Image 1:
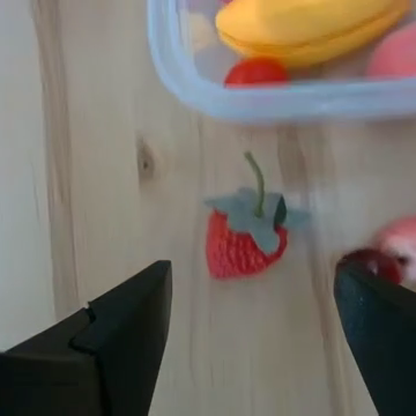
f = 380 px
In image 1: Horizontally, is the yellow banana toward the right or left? right
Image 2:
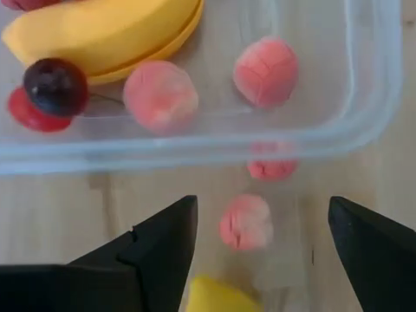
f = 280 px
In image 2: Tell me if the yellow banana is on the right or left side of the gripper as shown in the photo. left
